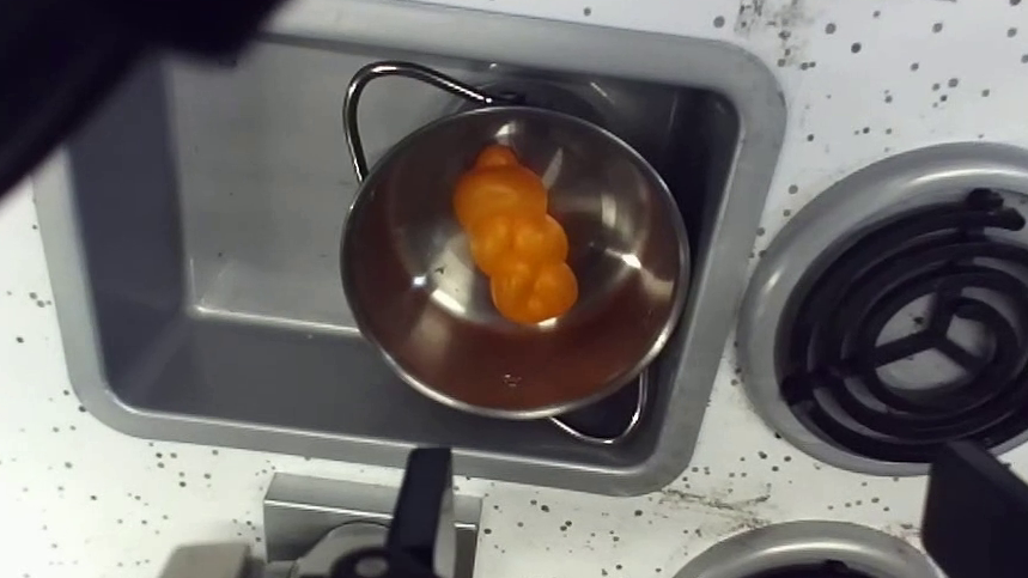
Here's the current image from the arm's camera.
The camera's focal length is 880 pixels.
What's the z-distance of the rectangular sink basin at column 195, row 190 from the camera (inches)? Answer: About 15.1 inches.
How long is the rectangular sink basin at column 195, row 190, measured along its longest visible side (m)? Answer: About 0.255 metres.
